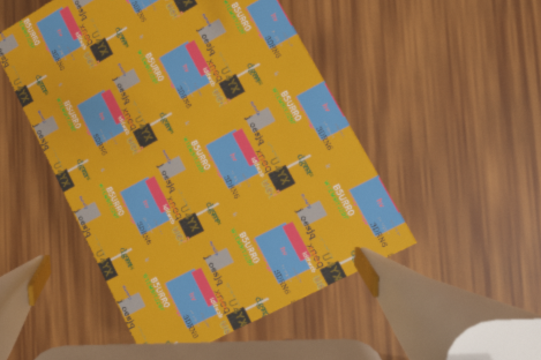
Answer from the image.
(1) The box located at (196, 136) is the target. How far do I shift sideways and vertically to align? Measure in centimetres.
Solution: left: 0.2, up: 1.3
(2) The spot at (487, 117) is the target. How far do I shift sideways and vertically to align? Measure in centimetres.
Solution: right: 16.1, up: 2.1
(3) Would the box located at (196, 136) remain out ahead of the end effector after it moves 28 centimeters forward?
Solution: No.
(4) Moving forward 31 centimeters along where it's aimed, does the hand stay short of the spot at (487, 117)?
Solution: No.
